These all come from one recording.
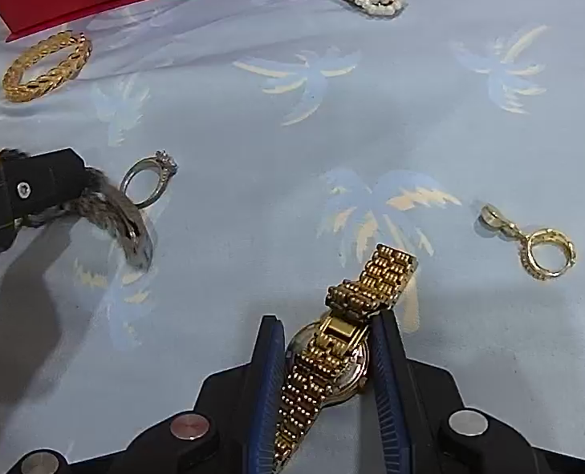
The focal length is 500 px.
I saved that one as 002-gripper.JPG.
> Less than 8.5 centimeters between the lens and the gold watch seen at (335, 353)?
no
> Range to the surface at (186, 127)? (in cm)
roughly 18.9 centimeters
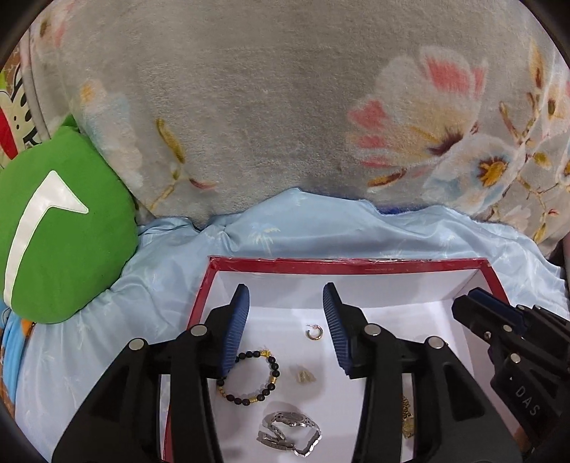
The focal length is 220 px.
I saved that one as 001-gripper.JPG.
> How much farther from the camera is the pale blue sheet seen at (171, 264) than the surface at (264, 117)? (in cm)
roughly 4.3 centimeters
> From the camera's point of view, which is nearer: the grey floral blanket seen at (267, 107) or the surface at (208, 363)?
the surface at (208, 363)
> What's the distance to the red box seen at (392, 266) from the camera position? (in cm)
roughly 19.4 centimeters
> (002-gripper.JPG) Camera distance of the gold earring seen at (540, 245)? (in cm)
roughly 12.8 centimeters
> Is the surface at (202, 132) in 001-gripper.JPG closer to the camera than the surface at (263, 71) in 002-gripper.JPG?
no
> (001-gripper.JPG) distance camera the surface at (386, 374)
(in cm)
roughly 5.3 centimeters
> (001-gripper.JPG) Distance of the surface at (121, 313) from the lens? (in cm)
roughly 22.2 centimeters
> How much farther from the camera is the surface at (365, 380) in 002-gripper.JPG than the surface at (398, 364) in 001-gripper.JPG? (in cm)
6.4 centimeters
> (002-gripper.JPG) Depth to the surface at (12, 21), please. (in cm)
roughly 29.4 centimeters
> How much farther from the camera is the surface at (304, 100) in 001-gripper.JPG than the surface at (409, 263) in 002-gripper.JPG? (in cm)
6.7 centimeters
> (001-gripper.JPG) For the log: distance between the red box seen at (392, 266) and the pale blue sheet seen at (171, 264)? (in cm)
roughly 26.4 centimeters
